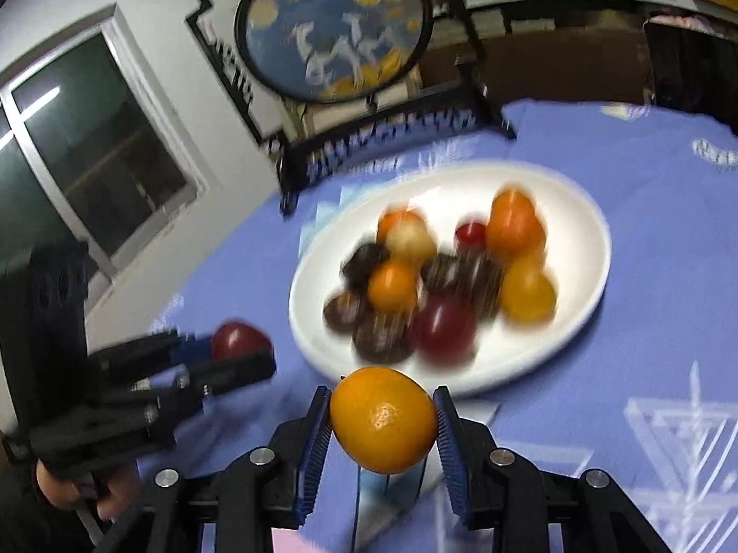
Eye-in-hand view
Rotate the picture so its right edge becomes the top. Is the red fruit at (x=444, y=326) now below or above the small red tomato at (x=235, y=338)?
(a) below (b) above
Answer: b
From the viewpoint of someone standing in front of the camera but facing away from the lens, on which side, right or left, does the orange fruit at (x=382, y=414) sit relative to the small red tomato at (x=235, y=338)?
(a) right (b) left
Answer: a
